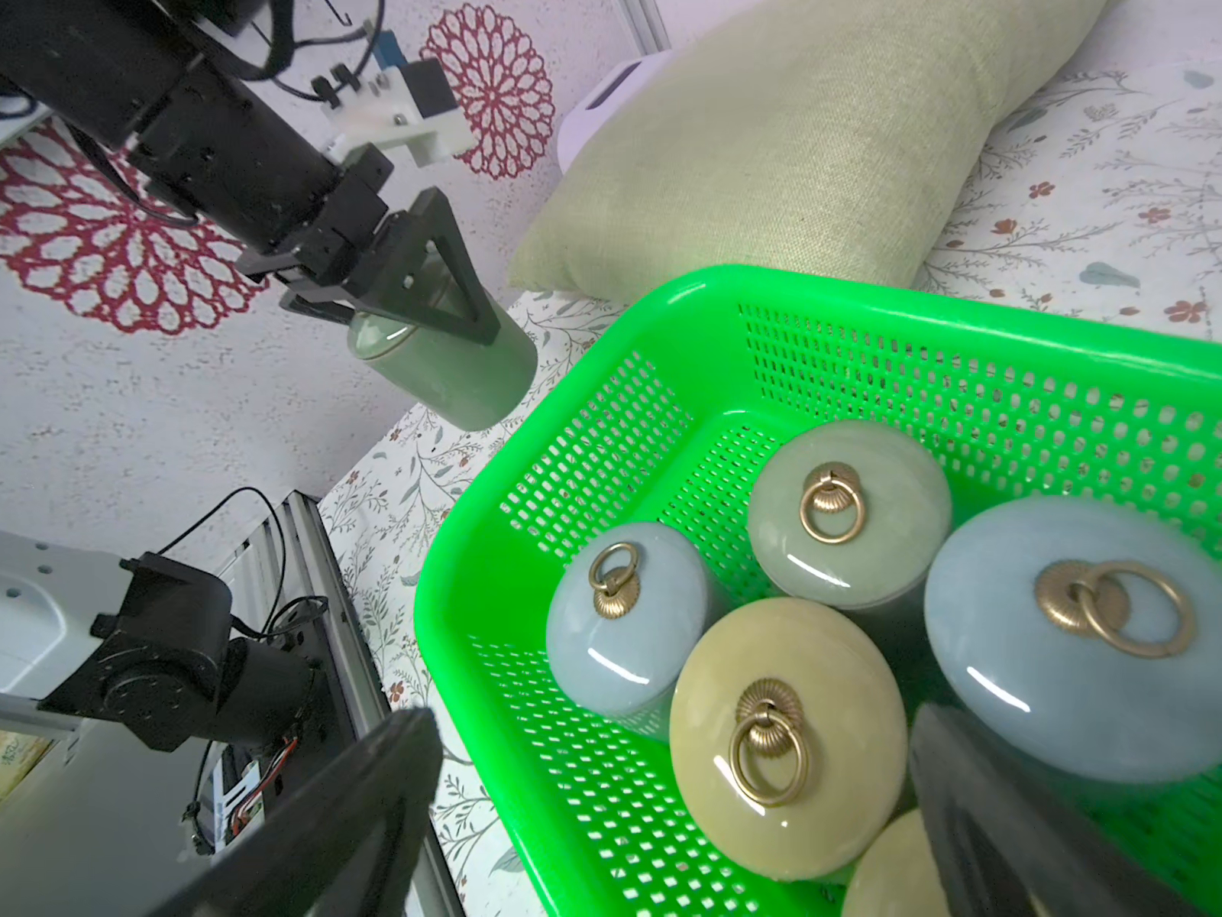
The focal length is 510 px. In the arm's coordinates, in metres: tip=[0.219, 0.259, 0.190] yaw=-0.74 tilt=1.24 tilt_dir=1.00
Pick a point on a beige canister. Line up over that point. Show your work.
Beige canister: at (790, 739)
Where the gripper would land: (799, 816)
Gap right in the image ≈ 0.001 m
Gap up in the image ≈ 0.018 m
Image right, in the arm's axes = (cos(yaw), sin(yaw)) = (cos(-0.74), sin(-0.74)) = (0.738, -0.674)
Image up, in the arm's axes = (-sin(yaw), cos(yaw)) = (0.674, 0.738)
Move = gap right × image right + gap up × image up = 0.001 × (0.738, -0.674) + 0.018 × (0.674, 0.738) = (0.013, 0.013) m
Target = tip + move = (0.219, 0.259) + (0.013, 0.013) = (0.232, 0.272) m
Length of the move = √(0.013² + 0.013²) = 0.018 m
Already lined up (within 0.02 m)? 0.018 < 0.02, so yes
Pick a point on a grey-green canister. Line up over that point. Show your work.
Grey-green canister: at (848, 512)
Where the gripper would land: (799, 816)
Gap right in the image ≈ 0.034 m
Gap up in the image ≈ 0.089 m
Image right, in the arm's axes = (cos(yaw), sin(yaw)) = (cos(-0.74), sin(-0.74)) = (0.738, -0.674)
Image up, in the arm's axes = (-sin(yaw), cos(yaw)) = (0.674, 0.738)
Move = gap right × image right + gap up × image up = 0.034 × (0.738, -0.674) + 0.089 × (0.674, 0.738) = (0.085, 0.043) m
Target = tip + move = (0.219, 0.259) + (0.085, 0.043) = (0.304, 0.302) m
Length of the move = √(0.085² + 0.043²) = 0.095 m
Already lined up (within 0.02 m)? 0.095 ≥ 0.02, so no
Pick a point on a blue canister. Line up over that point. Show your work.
Blue canister: at (631, 627)
Where the gripper would land: (799, 816)
Gap right in the image ≈ -0.061 m
Gap up in the image ≈ 0.065 m
Image right, in the arm's axes = (cos(yaw), sin(yaw)) = (cos(-0.74), sin(-0.74)) = (0.738, -0.674)
Image up, in the arm's axes = (-sin(yaw), cos(yaw)) = (0.674, 0.738)
Move = gap right × image right + gap up × image up = -0.061 × (0.738, -0.674) + 0.065 × (0.674, 0.738) = (-0.001, 0.089) m
Target = tip + move = (0.219, 0.259) + (-0.001, 0.089) = (0.218, 0.348) m
Length of the move = √((-0.001)² + 0.089²) = 0.089 m
Already lined up (within 0.02 m)? 0.089 ≥ 0.02, so no
